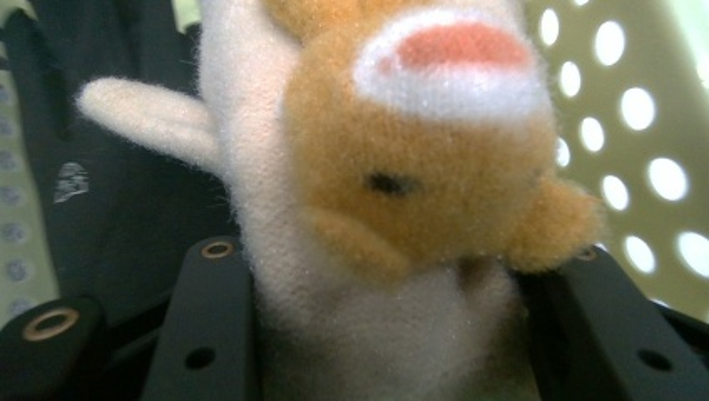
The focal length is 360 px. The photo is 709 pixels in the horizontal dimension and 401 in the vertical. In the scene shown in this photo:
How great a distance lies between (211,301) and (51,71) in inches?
5.20

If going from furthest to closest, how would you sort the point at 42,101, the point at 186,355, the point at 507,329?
the point at 42,101, the point at 507,329, the point at 186,355

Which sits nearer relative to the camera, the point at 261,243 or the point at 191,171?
the point at 261,243

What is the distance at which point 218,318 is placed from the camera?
2.28 inches

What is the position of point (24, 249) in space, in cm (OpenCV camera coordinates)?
(-12.9, 1.9, 14.1)

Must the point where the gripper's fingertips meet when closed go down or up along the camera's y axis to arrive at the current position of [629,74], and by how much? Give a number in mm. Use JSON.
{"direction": "up", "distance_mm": 28}

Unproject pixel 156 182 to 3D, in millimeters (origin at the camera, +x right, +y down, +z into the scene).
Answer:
(-62, -6, 113)

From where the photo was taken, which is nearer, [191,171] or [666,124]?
[666,124]

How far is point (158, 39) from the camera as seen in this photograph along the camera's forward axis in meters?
0.127

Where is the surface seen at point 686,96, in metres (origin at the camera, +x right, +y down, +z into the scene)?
(0.060, -0.019, 0.065)

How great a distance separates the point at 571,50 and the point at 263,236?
0.284 ft

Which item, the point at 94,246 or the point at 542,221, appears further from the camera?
the point at 94,246

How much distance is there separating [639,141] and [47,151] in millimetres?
180

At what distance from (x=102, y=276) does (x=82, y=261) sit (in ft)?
0.054

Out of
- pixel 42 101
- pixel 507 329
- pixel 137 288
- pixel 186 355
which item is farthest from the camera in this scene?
pixel 42 101

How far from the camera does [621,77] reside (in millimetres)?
77

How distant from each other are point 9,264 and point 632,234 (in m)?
0.205

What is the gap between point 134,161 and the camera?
0.378ft

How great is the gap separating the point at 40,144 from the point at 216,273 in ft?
0.372

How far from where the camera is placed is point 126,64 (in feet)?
0.423

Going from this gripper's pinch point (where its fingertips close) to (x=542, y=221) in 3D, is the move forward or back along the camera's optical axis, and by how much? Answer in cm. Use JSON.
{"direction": "back", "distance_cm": 4.7}

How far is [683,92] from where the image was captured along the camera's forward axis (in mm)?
65

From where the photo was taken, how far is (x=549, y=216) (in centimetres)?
6.5

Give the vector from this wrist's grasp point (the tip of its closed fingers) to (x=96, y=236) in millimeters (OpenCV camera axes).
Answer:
(-97, 10, 9)

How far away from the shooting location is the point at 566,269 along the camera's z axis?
67 mm

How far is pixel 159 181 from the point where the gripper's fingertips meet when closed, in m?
0.071

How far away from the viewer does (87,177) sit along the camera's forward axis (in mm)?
124
